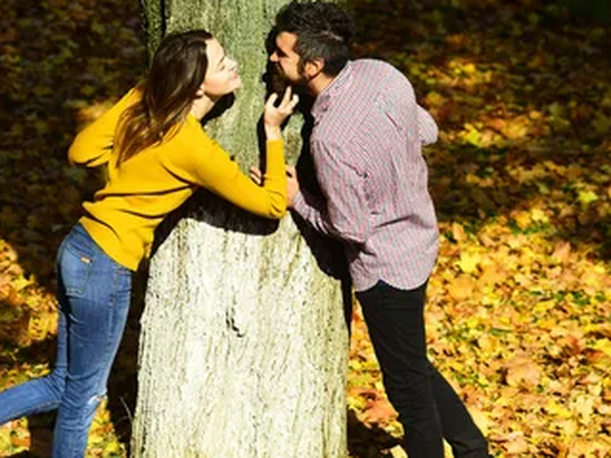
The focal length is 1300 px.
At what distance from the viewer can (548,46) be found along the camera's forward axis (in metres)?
10.5

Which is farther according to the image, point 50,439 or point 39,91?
point 39,91

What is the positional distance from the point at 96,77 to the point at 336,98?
5243mm

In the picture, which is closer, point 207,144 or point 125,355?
point 207,144

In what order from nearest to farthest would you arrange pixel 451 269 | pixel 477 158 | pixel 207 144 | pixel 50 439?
pixel 207 144
pixel 50 439
pixel 451 269
pixel 477 158

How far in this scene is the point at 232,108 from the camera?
469cm

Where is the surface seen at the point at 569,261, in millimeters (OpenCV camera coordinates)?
(1500, 184, 7429)

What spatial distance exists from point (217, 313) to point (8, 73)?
5.11 m

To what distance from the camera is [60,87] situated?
9318 millimetres

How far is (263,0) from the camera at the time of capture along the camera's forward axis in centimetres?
457

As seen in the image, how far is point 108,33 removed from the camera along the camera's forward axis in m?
10.2

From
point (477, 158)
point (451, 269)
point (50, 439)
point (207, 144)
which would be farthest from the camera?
point (477, 158)

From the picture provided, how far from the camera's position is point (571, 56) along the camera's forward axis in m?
10.3

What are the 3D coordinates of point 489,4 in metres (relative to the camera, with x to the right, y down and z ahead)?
(1.58, -1.92, 11.12)

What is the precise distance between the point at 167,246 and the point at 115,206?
417mm

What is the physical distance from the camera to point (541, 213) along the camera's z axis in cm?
795

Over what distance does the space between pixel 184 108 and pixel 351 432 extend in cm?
204

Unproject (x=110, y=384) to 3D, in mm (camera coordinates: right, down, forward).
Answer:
(-908, 721, 6033)

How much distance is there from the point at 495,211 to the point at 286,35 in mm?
3744

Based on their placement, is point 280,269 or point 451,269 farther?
point 451,269

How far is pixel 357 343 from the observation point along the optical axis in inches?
262

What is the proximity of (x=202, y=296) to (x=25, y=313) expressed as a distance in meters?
2.05

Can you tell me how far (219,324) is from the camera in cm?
492
